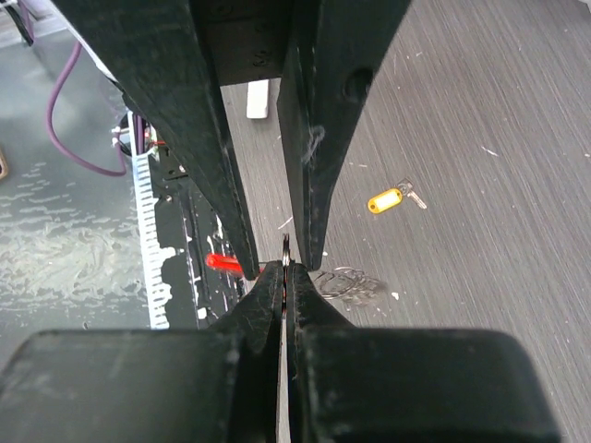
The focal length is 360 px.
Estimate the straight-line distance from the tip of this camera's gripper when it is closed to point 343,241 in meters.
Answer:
0.35

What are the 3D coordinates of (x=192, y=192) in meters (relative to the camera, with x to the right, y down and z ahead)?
(-0.145, -0.049, 0.536)

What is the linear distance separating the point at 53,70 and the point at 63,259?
0.35 meters

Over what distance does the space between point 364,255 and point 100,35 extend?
443 millimetres

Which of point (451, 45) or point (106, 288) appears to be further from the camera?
point (451, 45)

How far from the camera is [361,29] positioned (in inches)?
3.08

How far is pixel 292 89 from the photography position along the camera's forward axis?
115mm

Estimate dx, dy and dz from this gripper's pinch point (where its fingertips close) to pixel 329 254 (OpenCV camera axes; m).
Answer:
(0.054, 0.021, 0.339)

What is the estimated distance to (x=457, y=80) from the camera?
0.53 metres

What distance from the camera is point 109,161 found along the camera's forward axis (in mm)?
568

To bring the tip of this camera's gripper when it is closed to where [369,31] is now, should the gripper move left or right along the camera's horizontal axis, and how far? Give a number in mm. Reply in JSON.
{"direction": "right", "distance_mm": 20}

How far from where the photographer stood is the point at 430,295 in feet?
1.50

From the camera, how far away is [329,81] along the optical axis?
8.9 centimetres

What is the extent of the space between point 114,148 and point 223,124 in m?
0.55

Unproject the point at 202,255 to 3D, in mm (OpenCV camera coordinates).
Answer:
(-123, 41, 510)

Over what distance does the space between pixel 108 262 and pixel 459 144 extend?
0.53 m

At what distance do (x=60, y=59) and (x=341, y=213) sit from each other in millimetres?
570

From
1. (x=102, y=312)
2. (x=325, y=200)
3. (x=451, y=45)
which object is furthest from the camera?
(x=451, y=45)

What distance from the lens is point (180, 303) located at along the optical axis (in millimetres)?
495

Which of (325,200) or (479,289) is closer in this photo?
(325,200)

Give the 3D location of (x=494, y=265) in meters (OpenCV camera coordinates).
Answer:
(0.260, 0.051, 0.459)

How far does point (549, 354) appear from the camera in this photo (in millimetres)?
425

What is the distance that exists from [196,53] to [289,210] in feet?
1.44

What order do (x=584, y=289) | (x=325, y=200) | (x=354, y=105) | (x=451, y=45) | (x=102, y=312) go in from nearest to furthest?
(x=354, y=105) < (x=325, y=200) < (x=584, y=289) < (x=102, y=312) < (x=451, y=45)

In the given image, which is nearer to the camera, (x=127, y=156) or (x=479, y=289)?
(x=479, y=289)

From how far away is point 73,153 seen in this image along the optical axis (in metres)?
0.58

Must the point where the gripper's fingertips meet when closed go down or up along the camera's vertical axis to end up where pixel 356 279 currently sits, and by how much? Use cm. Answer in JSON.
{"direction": "down", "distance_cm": 5.2}
